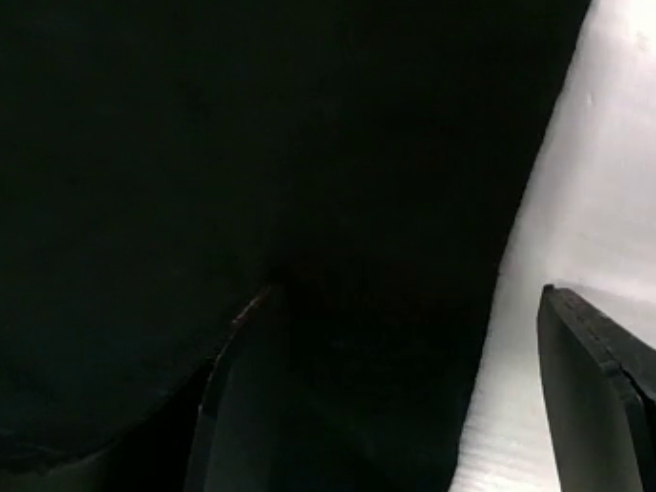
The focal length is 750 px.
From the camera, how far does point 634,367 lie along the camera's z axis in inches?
3.74

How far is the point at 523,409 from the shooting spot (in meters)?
0.161

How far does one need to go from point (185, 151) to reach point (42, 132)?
0.028 m

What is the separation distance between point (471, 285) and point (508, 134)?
0.103 feet

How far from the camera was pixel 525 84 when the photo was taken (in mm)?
133

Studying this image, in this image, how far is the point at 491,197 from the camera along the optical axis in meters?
0.142

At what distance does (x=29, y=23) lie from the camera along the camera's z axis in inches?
5.59

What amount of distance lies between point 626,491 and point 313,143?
84 millimetres

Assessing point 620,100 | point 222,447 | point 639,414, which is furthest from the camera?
point 620,100

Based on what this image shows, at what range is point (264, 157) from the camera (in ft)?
0.475

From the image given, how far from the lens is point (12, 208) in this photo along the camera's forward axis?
157 mm

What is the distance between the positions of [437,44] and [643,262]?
6.0 centimetres

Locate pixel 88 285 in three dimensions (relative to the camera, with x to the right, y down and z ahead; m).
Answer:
(-0.049, 0.008, 0.161)

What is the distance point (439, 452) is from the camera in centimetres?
16.5

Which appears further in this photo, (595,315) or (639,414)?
(595,315)

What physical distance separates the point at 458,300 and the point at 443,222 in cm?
1.7

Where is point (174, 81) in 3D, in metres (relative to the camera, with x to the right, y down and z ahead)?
(-0.028, -0.031, 0.142)

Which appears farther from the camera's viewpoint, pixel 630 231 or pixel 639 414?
pixel 630 231

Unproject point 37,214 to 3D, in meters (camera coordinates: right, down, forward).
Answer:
(-0.058, -0.007, 0.156)

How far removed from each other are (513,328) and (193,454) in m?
0.083

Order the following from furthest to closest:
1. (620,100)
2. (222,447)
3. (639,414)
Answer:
(620,100) → (222,447) → (639,414)

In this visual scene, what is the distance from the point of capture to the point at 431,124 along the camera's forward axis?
0.138 m

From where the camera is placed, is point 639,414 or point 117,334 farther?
point 117,334
